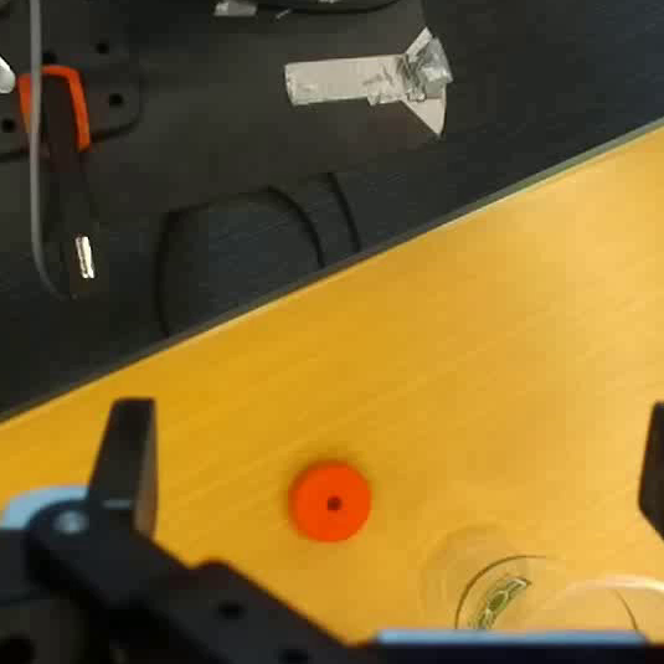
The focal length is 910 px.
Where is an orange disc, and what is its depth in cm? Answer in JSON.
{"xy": [330, 495], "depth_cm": 41.0}
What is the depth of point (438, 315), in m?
0.419
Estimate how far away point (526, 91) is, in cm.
152.3
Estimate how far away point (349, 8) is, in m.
0.457
